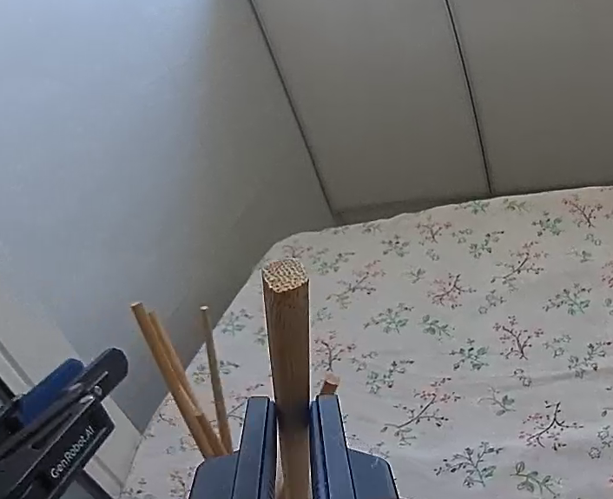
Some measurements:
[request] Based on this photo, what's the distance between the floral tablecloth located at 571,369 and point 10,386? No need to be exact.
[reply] 51cm.
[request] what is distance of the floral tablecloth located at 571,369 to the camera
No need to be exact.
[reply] 45cm.
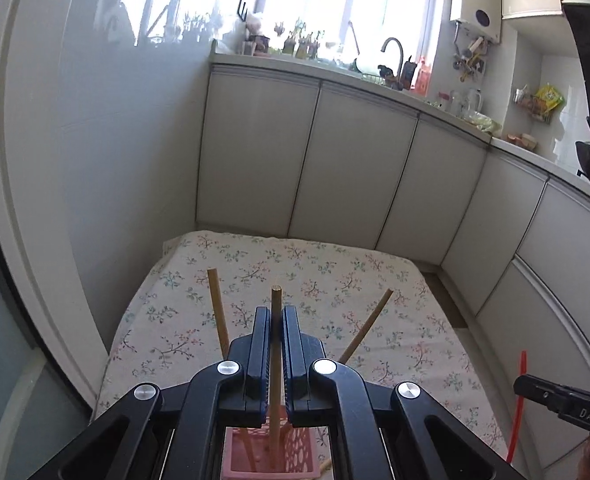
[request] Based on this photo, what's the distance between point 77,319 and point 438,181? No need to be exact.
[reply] 125cm.
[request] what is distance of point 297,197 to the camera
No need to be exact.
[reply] 108cm.
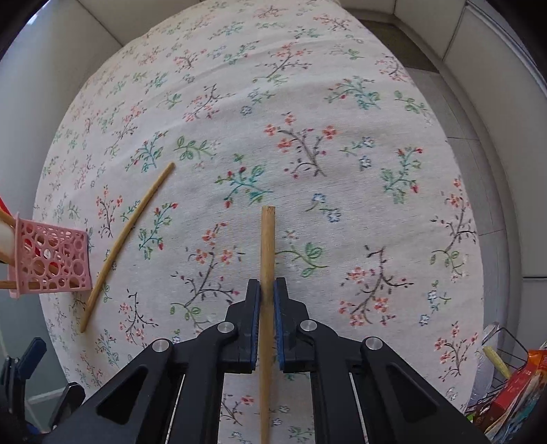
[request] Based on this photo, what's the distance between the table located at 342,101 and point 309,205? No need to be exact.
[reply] 10cm.
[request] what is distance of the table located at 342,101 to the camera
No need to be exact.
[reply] 15cm.
